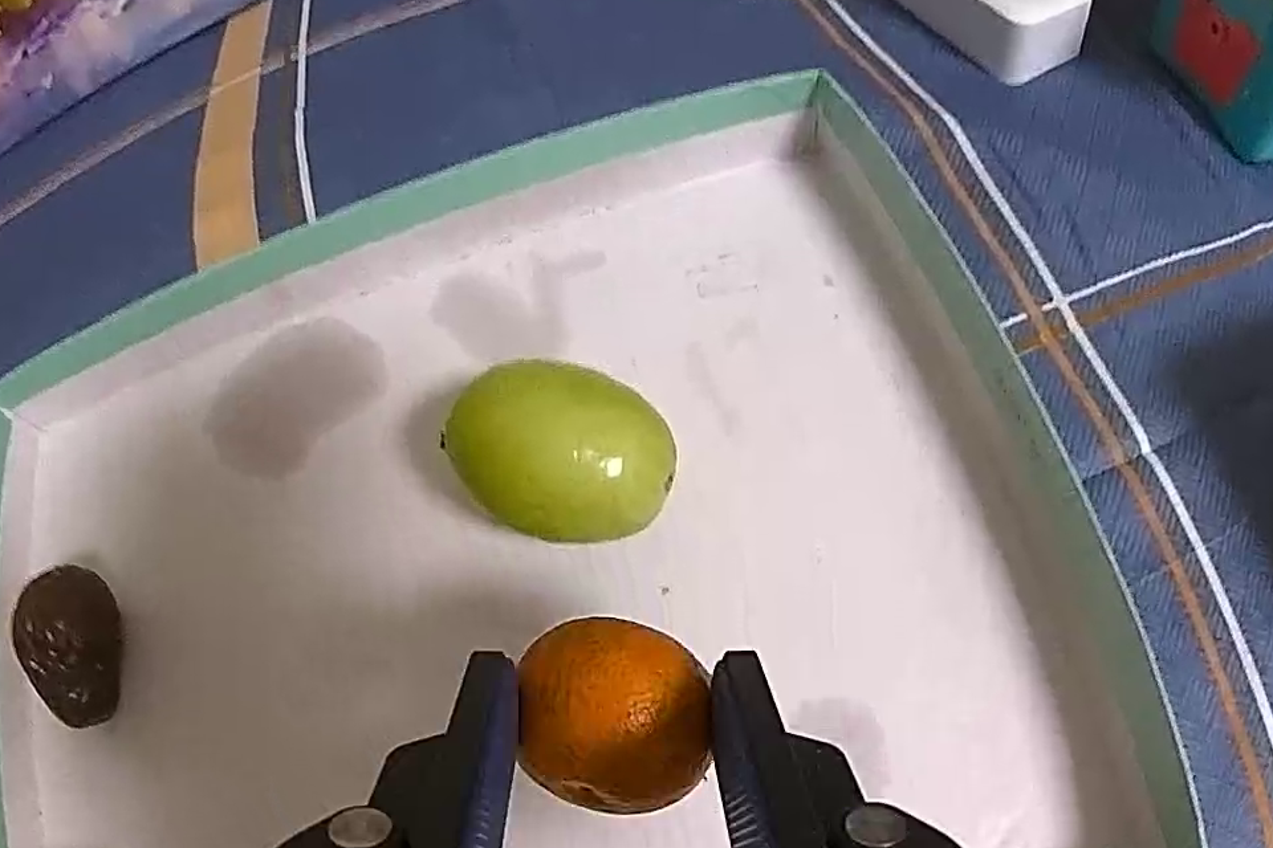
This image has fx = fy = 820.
Edge to edge, the green fruit at (553, 449) spans 0.048 m.
Out of the dark brown fruit at (66, 623) and the orange at (611, 701), the one further from the camera is the dark brown fruit.
The green fruit at (553, 449) has a depth from the camera of 0.160 m.
